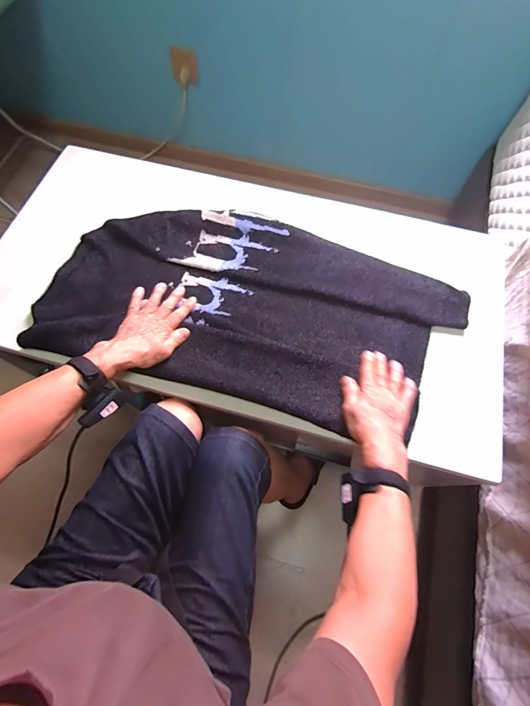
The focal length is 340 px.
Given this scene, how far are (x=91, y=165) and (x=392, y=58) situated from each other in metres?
0.945

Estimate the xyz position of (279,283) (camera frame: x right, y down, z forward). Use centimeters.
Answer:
(2.7, -13.0, 64.4)

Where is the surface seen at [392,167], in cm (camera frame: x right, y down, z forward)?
(47.1, -68.5, 126.7)

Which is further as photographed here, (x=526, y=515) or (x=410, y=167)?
(x=410, y=167)

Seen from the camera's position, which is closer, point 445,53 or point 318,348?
point 318,348

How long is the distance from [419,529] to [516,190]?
0.849m

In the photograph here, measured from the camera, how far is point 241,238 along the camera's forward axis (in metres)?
0.677

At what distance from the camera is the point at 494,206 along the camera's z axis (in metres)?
0.867

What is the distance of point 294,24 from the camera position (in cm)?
98.6

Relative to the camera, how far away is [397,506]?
1.337ft

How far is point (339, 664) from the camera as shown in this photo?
0.271 metres

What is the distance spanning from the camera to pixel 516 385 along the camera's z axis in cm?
61.3

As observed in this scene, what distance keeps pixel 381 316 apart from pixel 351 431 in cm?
22.9

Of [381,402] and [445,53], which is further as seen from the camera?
[445,53]

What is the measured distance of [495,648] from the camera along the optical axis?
0.510m

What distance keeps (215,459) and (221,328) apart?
0.220 metres

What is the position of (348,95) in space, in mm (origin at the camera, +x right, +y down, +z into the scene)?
(279, -863, 1156)

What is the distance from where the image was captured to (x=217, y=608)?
18.01 inches

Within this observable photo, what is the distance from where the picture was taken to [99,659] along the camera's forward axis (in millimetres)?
274

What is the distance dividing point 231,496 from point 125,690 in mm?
265

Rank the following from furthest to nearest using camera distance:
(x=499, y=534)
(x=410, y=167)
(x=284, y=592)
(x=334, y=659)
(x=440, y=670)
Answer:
1. (x=410, y=167)
2. (x=284, y=592)
3. (x=440, y=670)
4. (x=499, y=534)
5. (x=334, y=659)

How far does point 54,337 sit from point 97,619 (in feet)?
1.339

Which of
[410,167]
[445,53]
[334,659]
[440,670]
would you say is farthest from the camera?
[410,167]
